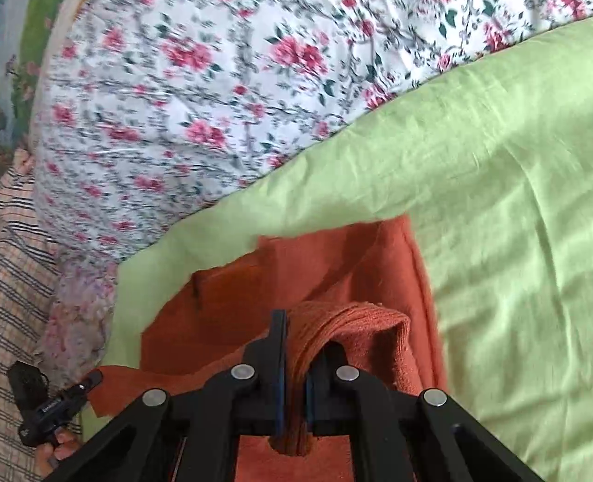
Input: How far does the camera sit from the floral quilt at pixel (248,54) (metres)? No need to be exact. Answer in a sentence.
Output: The floral quilt at pixel (248,54) sits 0.24 metres from the camera.
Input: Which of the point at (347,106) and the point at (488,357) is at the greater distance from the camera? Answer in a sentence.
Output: Out of the point at (347,106) and the point at (488,357), the one further from the camera is the point at (347,106).
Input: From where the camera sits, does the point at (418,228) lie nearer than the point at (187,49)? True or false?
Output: true
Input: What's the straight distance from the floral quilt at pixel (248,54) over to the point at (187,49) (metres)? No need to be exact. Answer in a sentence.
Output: distance from the floral quilt at pixel (248,54) to the point at (187,49) is roughly 0.07 metres
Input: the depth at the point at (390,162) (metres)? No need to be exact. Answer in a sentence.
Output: Measured from the camera, the point at (390,162) is 0.23 metres away.
